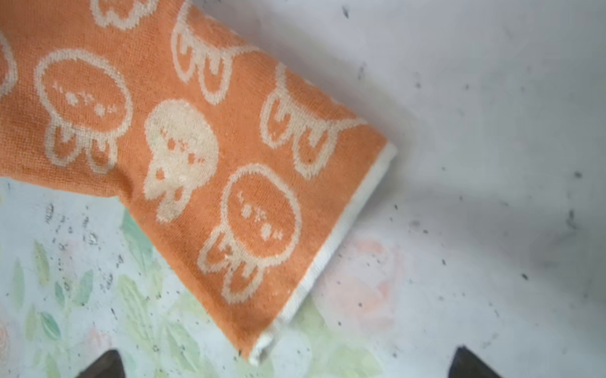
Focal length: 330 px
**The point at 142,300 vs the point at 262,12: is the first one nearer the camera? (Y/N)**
N

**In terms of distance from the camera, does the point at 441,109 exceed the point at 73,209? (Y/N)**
N

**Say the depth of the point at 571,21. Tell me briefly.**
Looks like 4.9in.

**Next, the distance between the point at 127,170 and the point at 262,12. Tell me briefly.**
About 4.6in apart.

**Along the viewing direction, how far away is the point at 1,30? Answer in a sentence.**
That's 5.9in.

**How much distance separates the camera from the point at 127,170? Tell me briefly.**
Looks like 7.4in.

